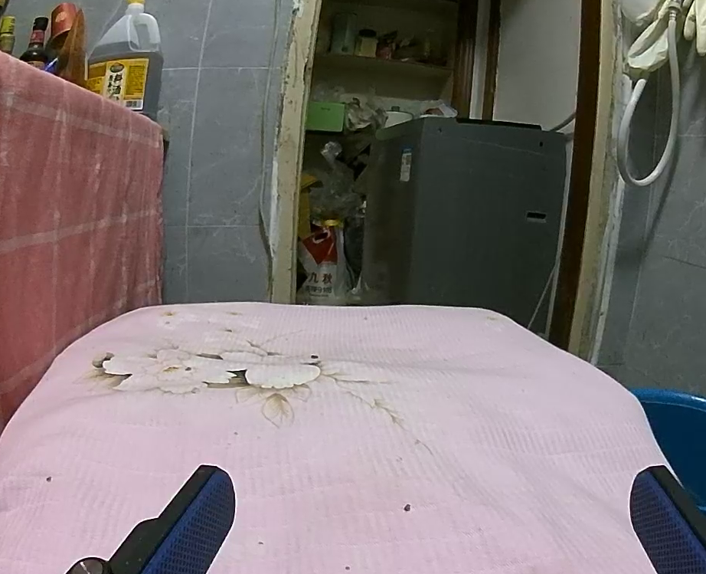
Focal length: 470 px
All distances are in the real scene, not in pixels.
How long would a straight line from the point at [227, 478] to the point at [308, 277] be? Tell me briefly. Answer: Just about 172 cm.
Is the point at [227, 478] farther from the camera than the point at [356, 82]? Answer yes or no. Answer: No
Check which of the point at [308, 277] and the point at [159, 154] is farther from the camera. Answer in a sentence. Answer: That would be the point at [308, 277].
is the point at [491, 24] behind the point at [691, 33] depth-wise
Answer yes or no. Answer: Yes
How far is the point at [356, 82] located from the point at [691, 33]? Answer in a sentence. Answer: That's roughly 160 cm.
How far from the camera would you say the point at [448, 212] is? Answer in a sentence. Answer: It's about 129 cm away.
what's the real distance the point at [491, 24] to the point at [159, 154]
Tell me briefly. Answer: Approximately 181 cm.
